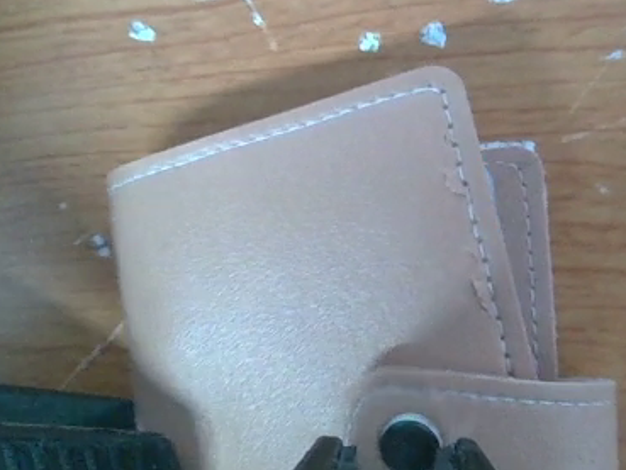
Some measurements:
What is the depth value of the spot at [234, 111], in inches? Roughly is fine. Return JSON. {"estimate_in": 5}
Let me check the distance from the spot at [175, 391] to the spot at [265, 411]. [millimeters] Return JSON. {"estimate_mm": 18}
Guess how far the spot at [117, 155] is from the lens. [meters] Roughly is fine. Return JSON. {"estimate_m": 0.15}
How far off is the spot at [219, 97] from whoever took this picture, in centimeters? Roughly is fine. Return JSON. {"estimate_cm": 14}
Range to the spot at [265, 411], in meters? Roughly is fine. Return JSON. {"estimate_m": 0.11}
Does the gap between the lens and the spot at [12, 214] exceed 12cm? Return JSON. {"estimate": true}
